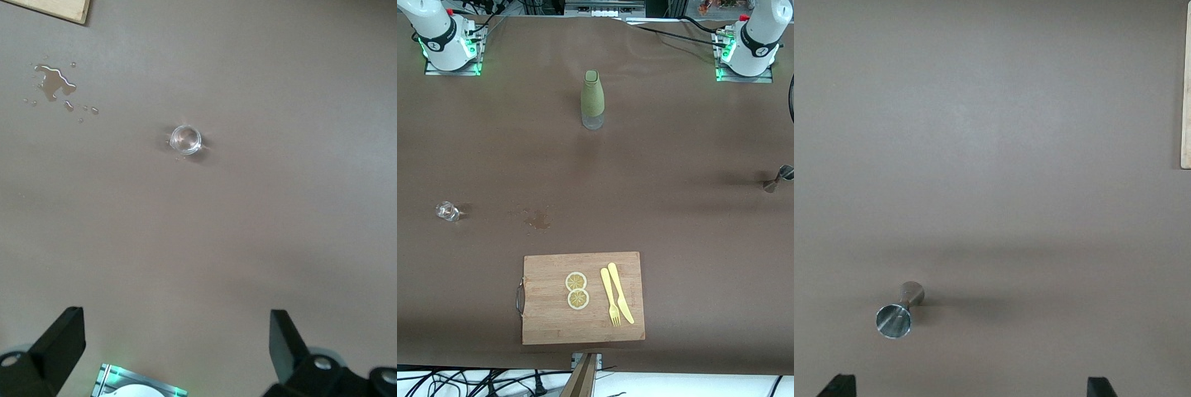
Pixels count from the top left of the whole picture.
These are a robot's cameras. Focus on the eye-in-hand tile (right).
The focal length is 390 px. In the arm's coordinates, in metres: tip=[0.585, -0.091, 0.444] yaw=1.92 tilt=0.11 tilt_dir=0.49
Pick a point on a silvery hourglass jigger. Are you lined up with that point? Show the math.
Silvery hourglass jigger: at (899, 313)
Where the gripper would land: (987, 217)
Error right in the image: about -0.118 m
Error up in the image: about -0.111 m
Image right, in the arm's axes = (cos(yaw), sin(yaw)) = (cos(1.92), sin(1.92)) = (-0.342, 0.940)
Image up, in the arm's axes = (-sin(yaw), cos(yaw)) = (-0.940, -0.342)
Move = error right * image right + error up * image up = -0.118 * (-0.342, 0.940) + (-0.111) * (-0.940, -0.342) = (0.145, -0.073) m
New position = tip + move = (0.585, -0.091) + (0.145, -0.073) = (0.730, -0.164) m
Length of the move = sqrt(0.145^2 + (-0.073)^2) = 0.162 m
Lined up (within 0.02 m)? 0.162 >= 0.02, so no
